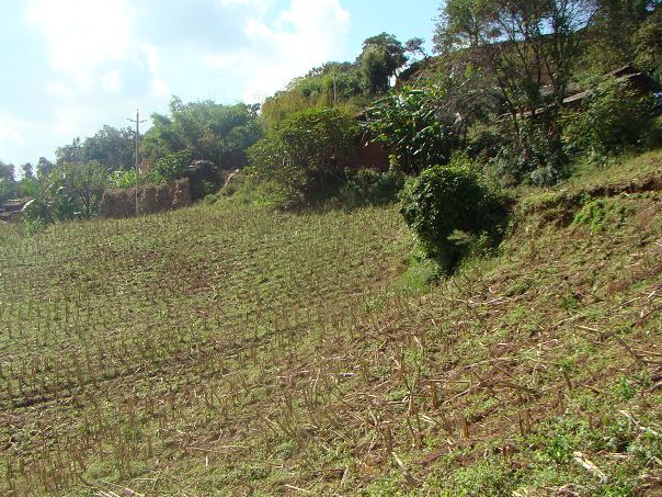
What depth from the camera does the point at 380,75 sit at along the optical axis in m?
33.0

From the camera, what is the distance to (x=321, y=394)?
793 centimetres

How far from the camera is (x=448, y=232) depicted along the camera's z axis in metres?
12.0

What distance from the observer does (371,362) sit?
852 centimetres

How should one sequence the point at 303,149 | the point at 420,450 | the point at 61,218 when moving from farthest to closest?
the point at 61,218 → the point at 303,149 → the point at 420,450

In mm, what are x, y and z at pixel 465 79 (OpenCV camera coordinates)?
(3376, -4259, 16876)

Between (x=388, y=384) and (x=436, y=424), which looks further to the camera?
(x=388, y=384)

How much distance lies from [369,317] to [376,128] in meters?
11.0

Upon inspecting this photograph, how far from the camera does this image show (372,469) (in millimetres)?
5715

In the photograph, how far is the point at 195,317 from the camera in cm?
1280

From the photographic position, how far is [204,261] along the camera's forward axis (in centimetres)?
1666

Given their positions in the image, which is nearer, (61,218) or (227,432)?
(227,432)

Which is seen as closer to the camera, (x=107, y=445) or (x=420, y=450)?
(x=420, y=450)

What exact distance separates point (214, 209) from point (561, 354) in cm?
1973

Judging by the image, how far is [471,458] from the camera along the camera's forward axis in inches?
206

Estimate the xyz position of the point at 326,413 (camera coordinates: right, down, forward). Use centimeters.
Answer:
(-6, 181, 717)

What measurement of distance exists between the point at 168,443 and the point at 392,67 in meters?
28.2

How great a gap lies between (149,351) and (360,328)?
3809mm

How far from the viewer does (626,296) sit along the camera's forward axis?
7362mm

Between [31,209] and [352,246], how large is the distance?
2361 cm

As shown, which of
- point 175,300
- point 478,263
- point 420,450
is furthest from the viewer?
point 175,300

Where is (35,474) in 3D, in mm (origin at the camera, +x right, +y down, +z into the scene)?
(-3437, 2628, 7352)

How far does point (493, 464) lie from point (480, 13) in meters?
12.9
